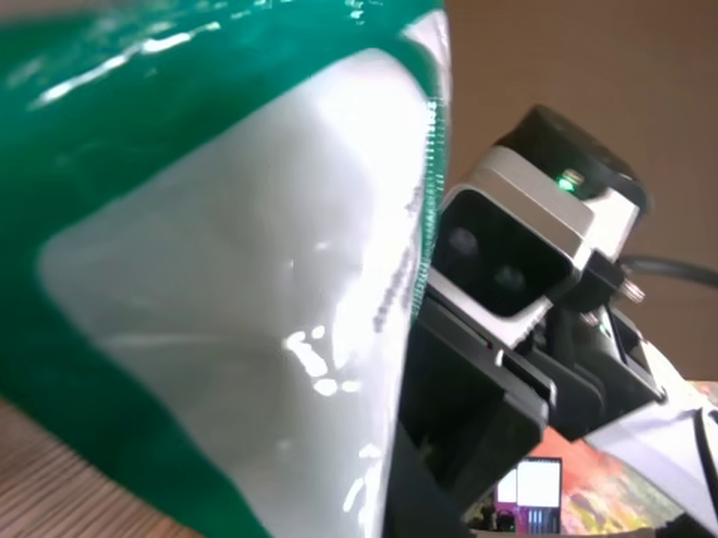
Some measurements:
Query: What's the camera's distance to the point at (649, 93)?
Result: 76.8 cm
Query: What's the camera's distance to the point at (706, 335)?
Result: 81.8 cm
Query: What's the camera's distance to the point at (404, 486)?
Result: 6.6 cm
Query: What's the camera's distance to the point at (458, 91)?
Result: 83.8 cm
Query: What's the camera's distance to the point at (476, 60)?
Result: 82.1 cm
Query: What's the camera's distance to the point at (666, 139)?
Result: 77.2 cm
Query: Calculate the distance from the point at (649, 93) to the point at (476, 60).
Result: 28.1 cm
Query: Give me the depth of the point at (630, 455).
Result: 27.2 cm
